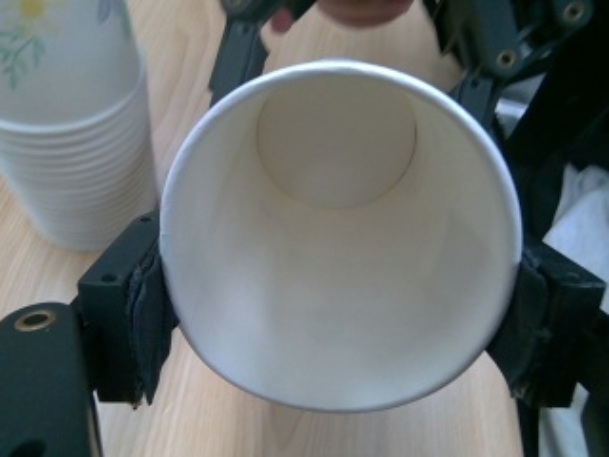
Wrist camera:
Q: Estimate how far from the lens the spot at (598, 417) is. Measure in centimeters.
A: It's roughly 6.9 cm from the lens.
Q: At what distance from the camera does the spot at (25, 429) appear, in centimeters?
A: About 4.5 cm.
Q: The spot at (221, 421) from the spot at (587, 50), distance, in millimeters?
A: My estimate is 416 mm.
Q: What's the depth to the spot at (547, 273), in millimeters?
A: It's 76 mm away.
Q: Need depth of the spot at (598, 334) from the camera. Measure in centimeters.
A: Looks like 7.3 cm.
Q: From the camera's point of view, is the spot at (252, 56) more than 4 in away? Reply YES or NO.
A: YES
